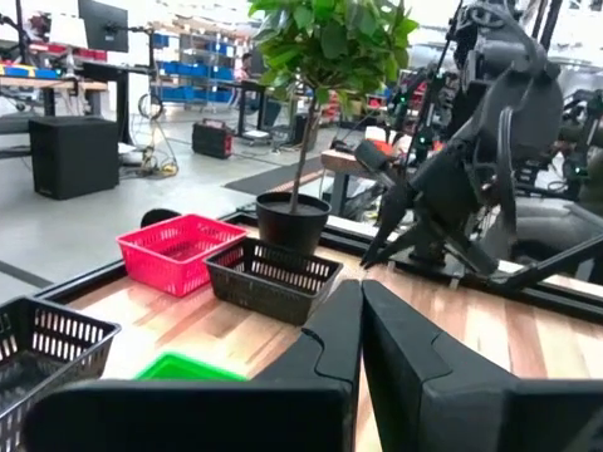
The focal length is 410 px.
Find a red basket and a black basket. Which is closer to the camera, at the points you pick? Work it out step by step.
Red basket: at (155, 256), depth ≈ 51.6 cm
Black basket: at (32, 347), depth ≈ 39.6 cm
Comparison: 39.6 < 51.6
Answer: black basket
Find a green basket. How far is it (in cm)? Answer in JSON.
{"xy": [173, 365], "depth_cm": 32.6}
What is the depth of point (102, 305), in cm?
49.2
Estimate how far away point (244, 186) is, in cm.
398.2
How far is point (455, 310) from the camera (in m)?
0.623
